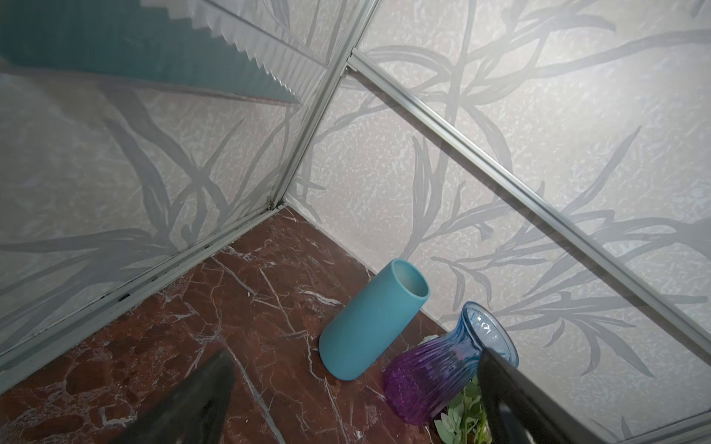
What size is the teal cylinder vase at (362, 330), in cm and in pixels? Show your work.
Actual size: about 21.9 cm
Edge pixels: (326, 368), (419, 272)
Size in the image = sqrt((419 - 326)^2 + (368 - 272)^2) = 134 px
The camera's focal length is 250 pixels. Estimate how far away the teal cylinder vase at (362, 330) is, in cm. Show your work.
Depth = focal length * actual size / size in the image = 250 * 21.9 / 134 = 40.9 cm
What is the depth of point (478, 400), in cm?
51.3
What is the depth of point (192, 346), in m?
0.35
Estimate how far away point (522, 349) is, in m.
0.71
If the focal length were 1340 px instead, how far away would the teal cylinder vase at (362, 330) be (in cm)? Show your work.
Depth = focal length * actual size / size in the image = 1340 * 21.9 / 134 = 219.0 cm
